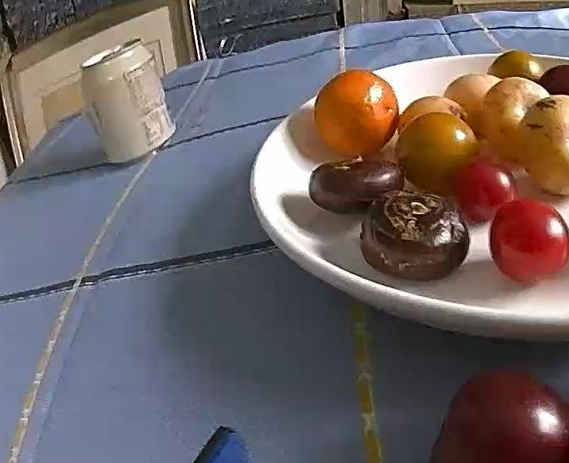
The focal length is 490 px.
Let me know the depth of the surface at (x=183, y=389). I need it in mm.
approximately 181 millimeters
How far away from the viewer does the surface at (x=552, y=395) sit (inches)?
approximately 4.0 inches
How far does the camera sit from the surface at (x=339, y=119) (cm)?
approximately 25.0 centimeters
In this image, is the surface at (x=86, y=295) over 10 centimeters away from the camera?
yes
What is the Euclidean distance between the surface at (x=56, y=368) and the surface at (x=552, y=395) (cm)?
approximately 21.0 centimeters
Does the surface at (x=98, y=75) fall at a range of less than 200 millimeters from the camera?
no
